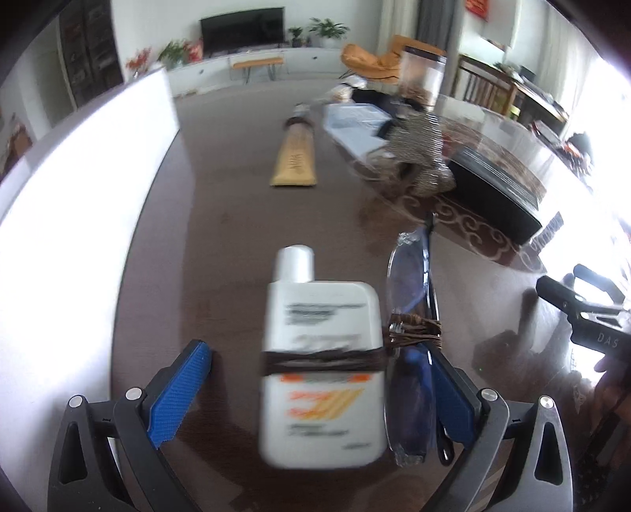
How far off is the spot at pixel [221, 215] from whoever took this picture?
The spot at pixel [221, 215] lies at roughly 168 mm from the camera.
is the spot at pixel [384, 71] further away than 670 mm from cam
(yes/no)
yes
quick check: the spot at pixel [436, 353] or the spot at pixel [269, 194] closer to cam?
Checking the spot at pixel [436, 353] against the spot at pixel [269, 194], the one with less depth is the spot at pixel [436, 353].
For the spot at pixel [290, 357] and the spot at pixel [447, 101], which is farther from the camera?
Given the spot at pixel [290, 357] and the spot at pixel [447, 101], the farther one from the lens is the spot at pixel [447, 101].
